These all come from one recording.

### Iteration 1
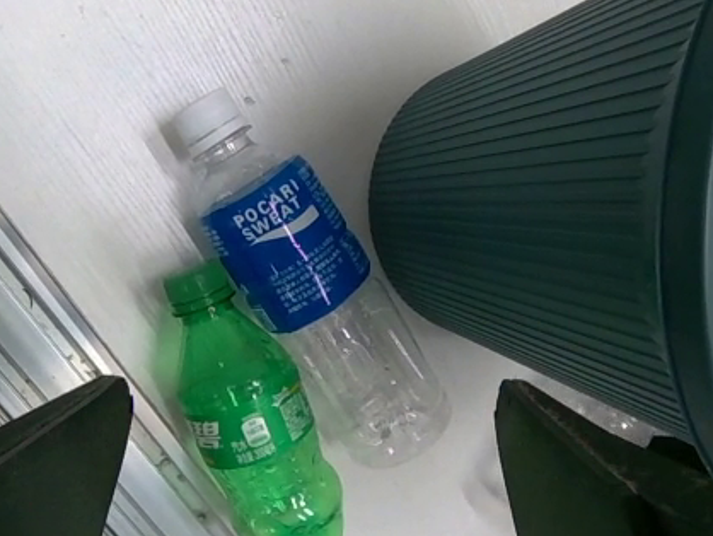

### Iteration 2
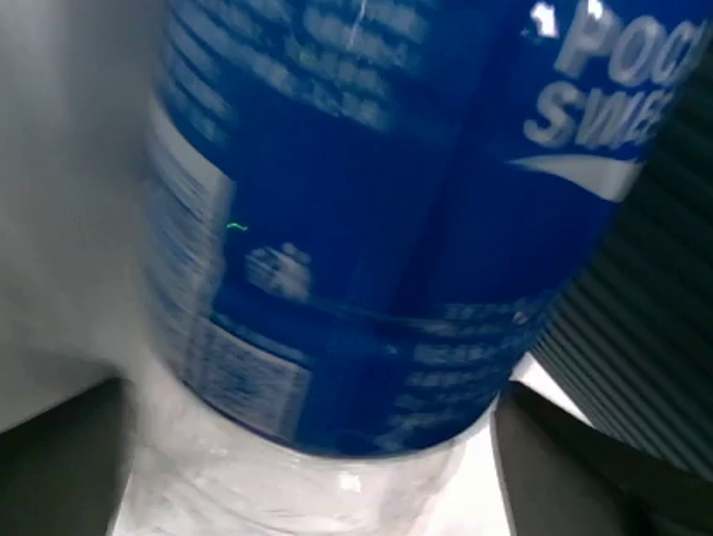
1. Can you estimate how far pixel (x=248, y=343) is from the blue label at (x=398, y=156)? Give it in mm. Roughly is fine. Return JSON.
{"result_mm": 32}
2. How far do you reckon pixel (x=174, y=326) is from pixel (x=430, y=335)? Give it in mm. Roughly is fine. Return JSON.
{"result_mm": 36}
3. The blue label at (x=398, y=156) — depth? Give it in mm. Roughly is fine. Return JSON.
{"result_mm": 71}
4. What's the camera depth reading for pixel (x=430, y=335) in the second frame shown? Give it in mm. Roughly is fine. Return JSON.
{"result_mm": 85}
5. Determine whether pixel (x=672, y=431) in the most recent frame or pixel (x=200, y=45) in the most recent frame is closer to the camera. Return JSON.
{"result": "pixel (x=200, y=45) in the most recent frame"}
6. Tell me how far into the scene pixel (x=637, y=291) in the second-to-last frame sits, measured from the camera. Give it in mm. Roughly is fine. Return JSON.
{"result_mm": 183}
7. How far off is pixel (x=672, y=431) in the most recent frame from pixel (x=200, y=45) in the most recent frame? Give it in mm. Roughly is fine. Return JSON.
{"result_mm": 117}
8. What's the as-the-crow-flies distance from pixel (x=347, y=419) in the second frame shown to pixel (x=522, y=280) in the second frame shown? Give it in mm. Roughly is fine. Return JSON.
{"result_mm": 30}
